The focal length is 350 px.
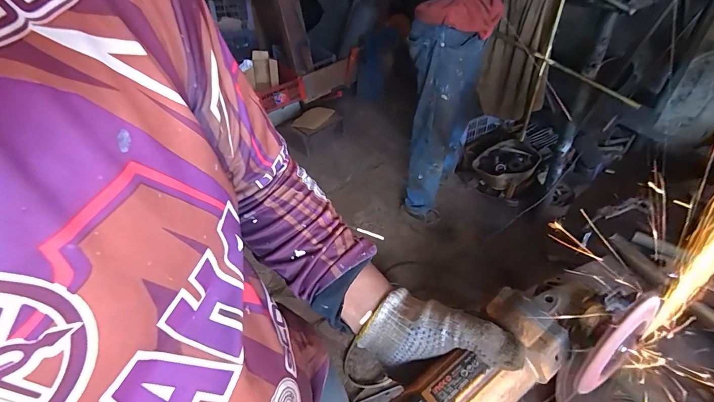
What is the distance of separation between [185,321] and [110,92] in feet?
0.462

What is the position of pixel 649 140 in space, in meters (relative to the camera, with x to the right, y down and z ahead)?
(1.351, -0.280, 1.628)

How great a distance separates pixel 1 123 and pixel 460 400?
12.62 inches

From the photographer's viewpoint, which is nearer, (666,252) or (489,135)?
(666,252)

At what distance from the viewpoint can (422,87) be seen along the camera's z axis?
118.0 cm

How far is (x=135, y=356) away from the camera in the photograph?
189 millimetres

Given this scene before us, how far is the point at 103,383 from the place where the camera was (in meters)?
0.175

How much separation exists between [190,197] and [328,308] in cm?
18.6

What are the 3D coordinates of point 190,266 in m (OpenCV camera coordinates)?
(-0.100, 0.039, 0.212)

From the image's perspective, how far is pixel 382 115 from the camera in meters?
2.270

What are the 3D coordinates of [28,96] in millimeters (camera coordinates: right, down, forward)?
(-129, -41, 138)

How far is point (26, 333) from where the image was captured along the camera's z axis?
14.6 cm

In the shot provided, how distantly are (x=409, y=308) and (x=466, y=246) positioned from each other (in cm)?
116.6

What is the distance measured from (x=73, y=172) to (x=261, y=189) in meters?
0.190

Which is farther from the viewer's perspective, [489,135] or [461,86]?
[489,135]

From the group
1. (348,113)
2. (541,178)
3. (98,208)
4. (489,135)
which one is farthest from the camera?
(348,113)

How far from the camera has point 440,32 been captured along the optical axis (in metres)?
1.039

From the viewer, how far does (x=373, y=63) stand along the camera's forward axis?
7.327 ft

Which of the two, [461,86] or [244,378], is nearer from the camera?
[244,378]

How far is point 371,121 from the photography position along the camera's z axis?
7.289ft

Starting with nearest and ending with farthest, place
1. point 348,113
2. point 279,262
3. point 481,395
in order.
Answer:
point 481,395 → point 279,262 → point 348,113

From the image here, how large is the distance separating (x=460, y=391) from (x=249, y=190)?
0.822 feet

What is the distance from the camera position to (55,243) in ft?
0.478
